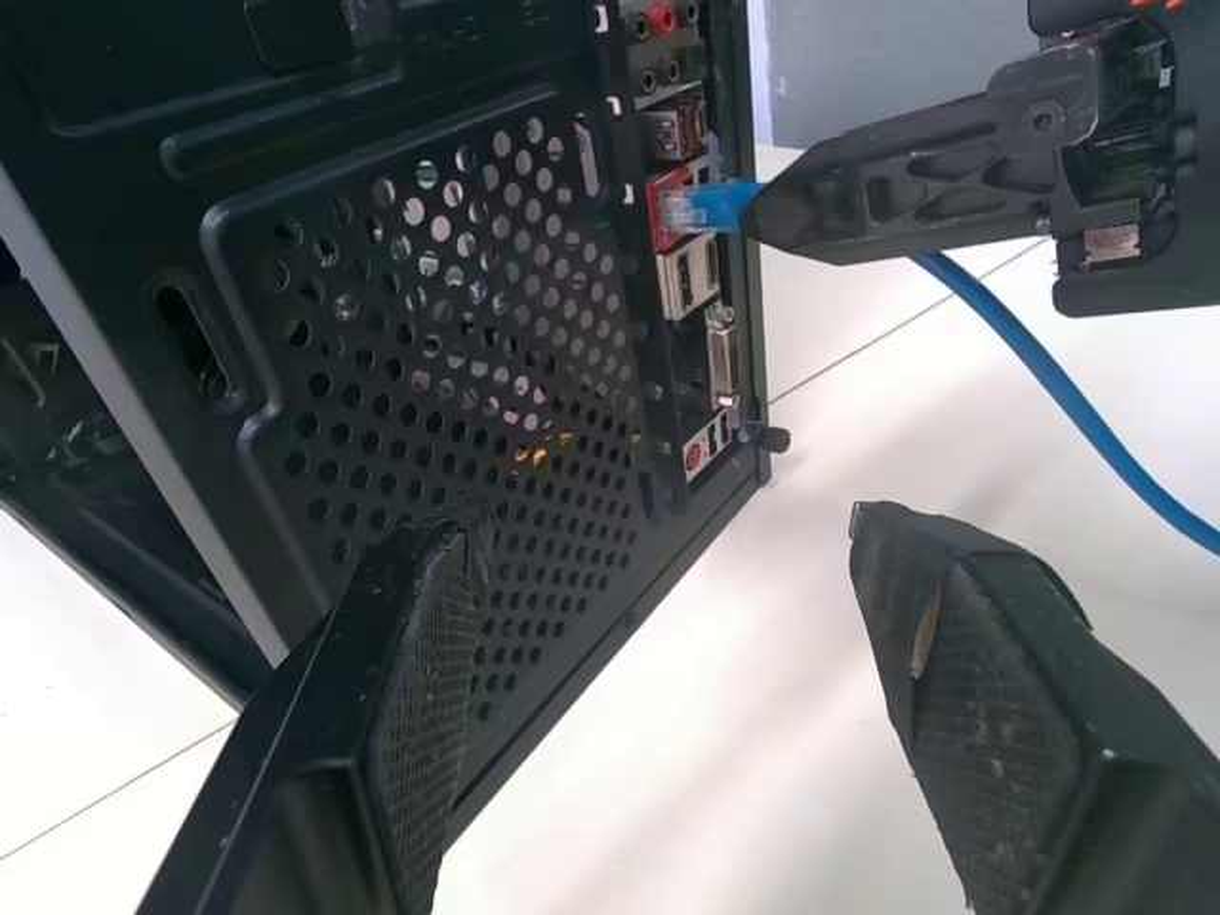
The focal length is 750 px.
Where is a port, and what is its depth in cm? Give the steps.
Location: (683, 271)
Edge pixels: (686, 245), (690, 312)
Apparent size = √((690 − 686)² + (312 − 245)²) = 67 px
Actual size ≈ 2.0 cm
Distance from the camera = focal length × actual size ÷ apparent size = 750 × 2.0 ÷ 67 = 22.4 cm
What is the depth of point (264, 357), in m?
0.124
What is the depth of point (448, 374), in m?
0.157
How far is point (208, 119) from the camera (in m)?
0.111
